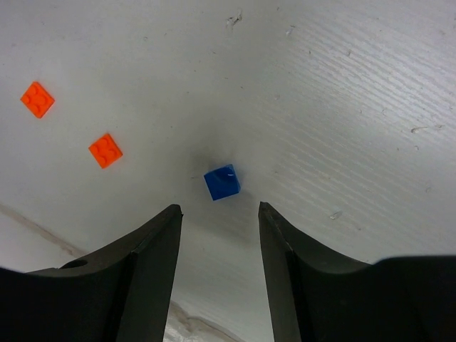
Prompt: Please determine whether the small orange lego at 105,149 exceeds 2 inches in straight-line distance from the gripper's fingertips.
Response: yes

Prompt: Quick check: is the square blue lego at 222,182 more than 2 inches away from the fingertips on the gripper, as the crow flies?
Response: no

